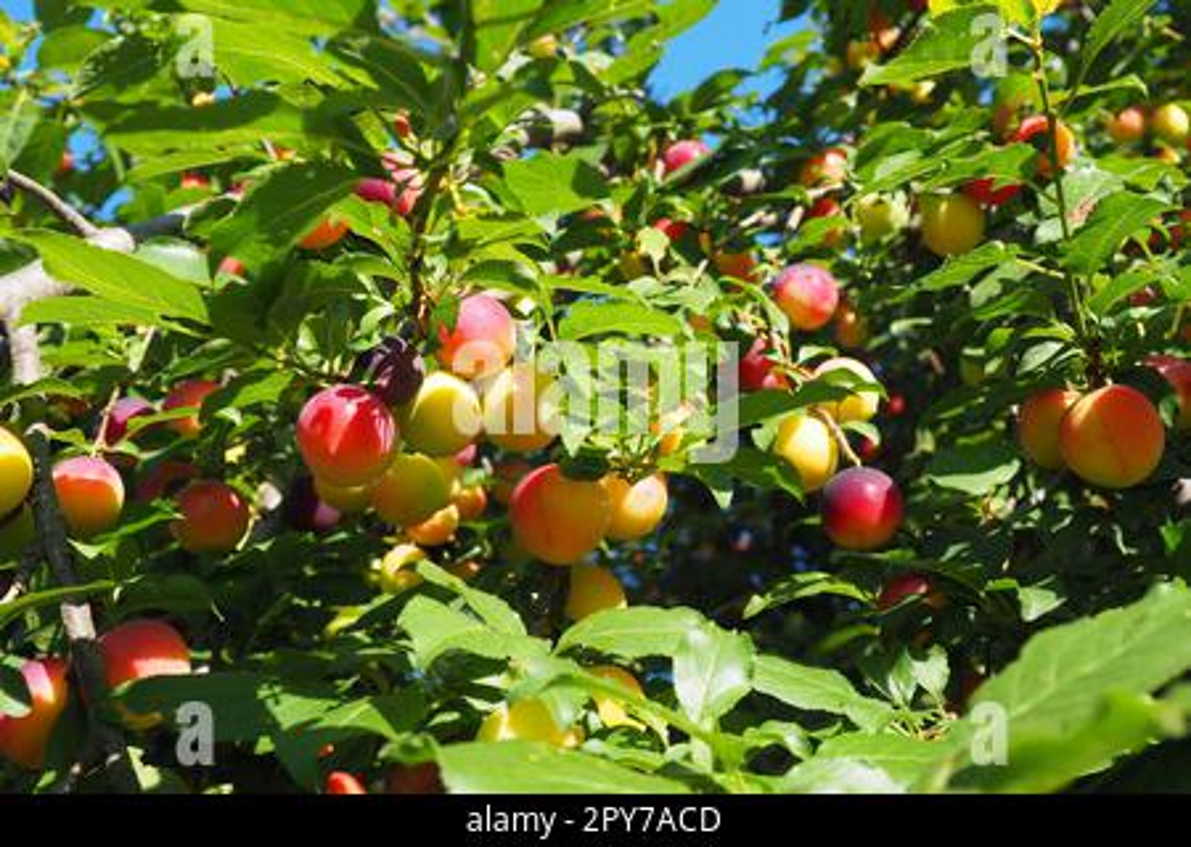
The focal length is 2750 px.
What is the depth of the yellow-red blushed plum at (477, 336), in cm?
85.7
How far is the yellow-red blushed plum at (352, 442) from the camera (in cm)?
80.6
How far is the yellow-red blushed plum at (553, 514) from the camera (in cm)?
85.2
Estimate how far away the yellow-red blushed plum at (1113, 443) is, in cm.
87.9
